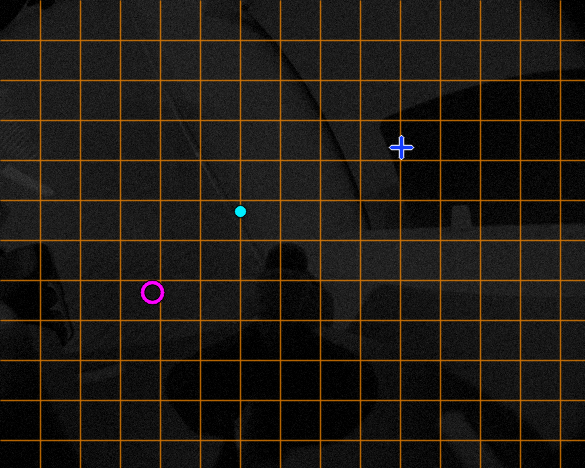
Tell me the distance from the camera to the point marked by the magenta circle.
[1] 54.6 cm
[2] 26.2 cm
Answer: 2
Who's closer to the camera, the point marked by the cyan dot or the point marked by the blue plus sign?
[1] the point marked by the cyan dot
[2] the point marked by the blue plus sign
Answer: 2
